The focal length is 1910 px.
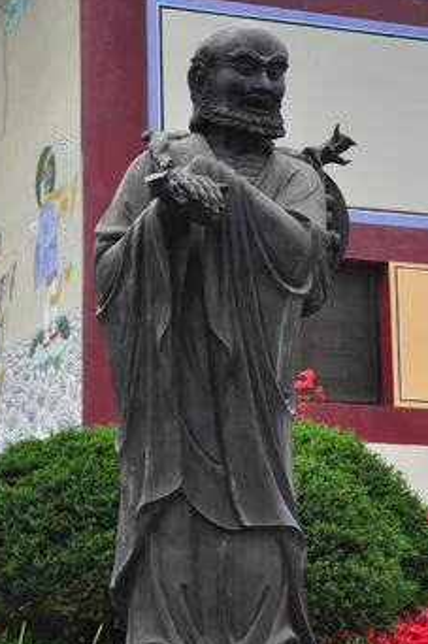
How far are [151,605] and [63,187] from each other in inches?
376

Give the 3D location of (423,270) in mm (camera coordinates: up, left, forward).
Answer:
(416, -1680, 15378)

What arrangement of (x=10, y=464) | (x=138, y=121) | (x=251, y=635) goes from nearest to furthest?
(x=251, y=635)
(x=10, y=464)
(x=138, y=121)

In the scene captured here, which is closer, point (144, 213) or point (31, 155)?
point (144, 213)

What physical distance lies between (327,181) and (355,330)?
28.2 ft

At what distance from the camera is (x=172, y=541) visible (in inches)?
236

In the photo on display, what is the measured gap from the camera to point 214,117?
254 inches

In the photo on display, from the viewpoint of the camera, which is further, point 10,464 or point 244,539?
point 10,464

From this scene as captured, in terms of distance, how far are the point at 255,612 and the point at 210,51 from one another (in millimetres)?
1892

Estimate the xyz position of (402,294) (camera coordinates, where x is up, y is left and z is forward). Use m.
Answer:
(0.22, -1.50, 15.28)

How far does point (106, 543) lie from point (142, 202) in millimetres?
3128

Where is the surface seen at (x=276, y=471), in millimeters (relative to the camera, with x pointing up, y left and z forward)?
(-477, -198, 6101)

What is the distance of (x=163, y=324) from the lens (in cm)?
608

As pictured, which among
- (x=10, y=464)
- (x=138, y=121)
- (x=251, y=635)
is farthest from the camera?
(x=138, y=121)

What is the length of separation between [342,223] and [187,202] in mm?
1036

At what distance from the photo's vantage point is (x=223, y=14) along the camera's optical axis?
49.7 feet

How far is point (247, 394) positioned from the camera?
6.08m

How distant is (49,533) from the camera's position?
367 inches

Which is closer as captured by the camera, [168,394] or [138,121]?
[168,394]

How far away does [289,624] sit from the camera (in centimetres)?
606

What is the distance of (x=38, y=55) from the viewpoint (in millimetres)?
16262

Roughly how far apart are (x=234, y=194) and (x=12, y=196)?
430 inches

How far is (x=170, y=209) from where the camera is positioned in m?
5.97
